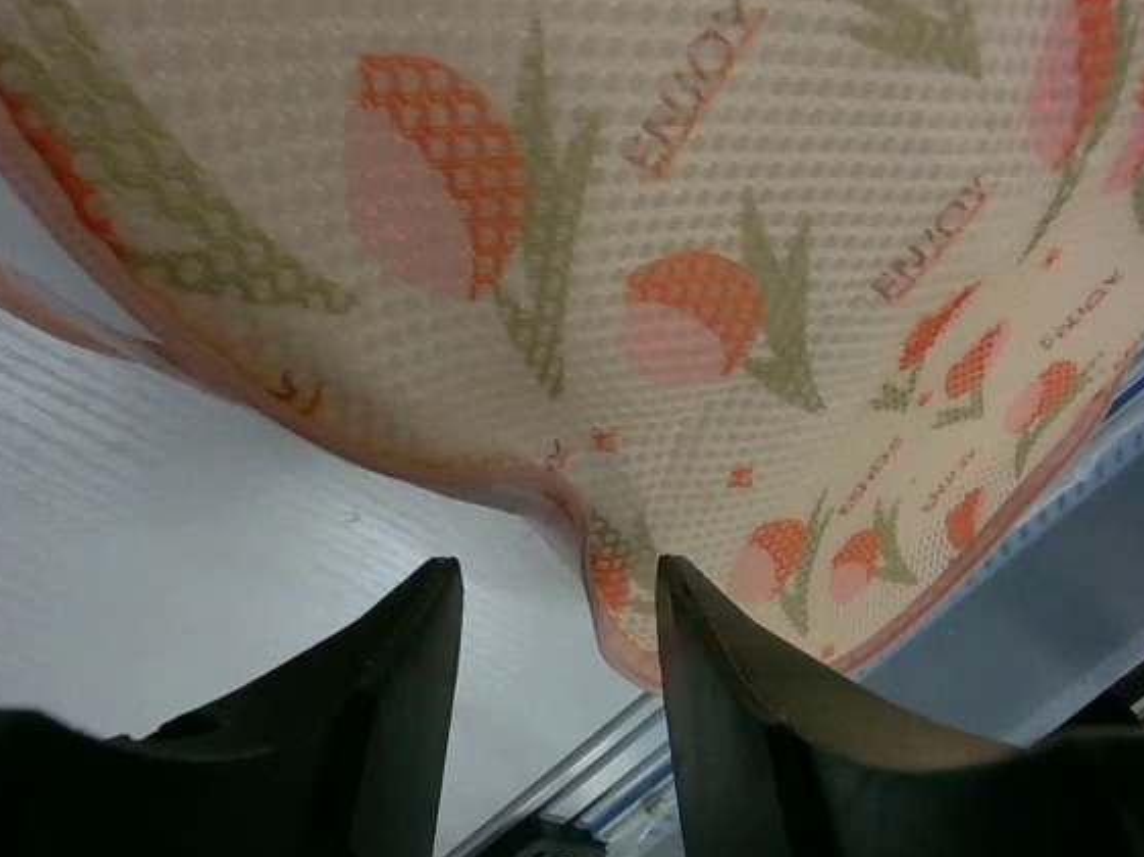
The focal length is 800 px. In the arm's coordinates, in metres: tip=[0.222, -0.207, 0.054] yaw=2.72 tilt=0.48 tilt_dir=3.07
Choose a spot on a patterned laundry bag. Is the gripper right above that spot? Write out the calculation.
Patterned laundry bag: pixel (777, 276)
Spot straight below the gripper: (555, 575)
Gap right in the picture ~ 0.034 m
Gap up in the picture ~ 0.057 m
Picture right, in the arm's axes = (cos(yaw), sin(yaw)) = (cos(2.72), sin(2.72)) = (-0.912, 0.409)
Picture up, in the arm's axes = (-sin(yaw), cos(yaw)) = (-0.409, -0.912)
Move = gap right * picture right + gap up * picture up = 0.034 * (-0.912, 0.409) + 0.057 * (-0.409, -0.912) = (-0.054, -0.038) m
New position = tip + move = (0.222, -0.207) + (-0.054, -0.038) = (0.168, -0.245) m
Length of the move = sqrt((-0.054)**2 + (-0.038)**2) = 0.066 m
Lined up (within 0.02 m)? 0.066 >= 0.02, so no
